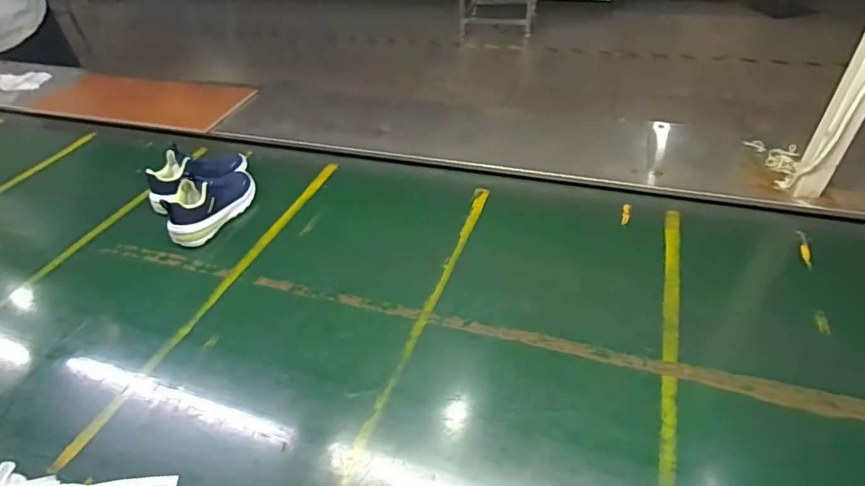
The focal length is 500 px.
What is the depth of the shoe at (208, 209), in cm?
94.8
